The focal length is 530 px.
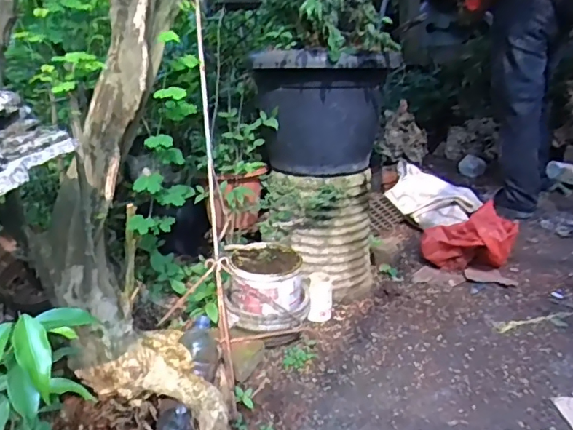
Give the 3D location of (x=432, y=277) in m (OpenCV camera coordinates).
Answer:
(0.451, 0.194, 1.632)

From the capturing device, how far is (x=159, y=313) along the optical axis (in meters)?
1.319

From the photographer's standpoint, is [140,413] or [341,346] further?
[341,346]

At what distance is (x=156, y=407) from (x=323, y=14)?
873 mm

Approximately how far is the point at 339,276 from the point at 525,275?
60.5 cm

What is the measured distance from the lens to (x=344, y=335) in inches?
53.28

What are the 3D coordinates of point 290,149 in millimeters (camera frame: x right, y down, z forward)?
(11, -171, 1377)

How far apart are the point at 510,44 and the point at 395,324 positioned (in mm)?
943

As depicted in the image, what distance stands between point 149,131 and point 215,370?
0.986 m

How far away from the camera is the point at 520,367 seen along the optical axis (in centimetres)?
121.4

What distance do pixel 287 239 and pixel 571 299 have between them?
0.813m

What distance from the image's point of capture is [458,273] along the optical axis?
1629 mm

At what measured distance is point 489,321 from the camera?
1.415 metres

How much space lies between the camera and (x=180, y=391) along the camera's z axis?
3.143ft

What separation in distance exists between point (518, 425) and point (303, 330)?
0.503 meters

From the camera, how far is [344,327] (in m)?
1.385

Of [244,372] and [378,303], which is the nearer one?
[244,372]

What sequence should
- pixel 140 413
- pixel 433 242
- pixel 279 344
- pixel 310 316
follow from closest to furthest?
pixel 140 413
pixel 279 344
pixel 310 316
pixel 433 242

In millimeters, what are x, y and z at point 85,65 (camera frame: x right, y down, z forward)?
(-267, -198, 702)

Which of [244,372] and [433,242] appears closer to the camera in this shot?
[244,372]

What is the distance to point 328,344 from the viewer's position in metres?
1.309

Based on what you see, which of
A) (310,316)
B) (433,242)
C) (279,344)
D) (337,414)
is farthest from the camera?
(433,242)

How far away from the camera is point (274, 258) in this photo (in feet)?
4.199
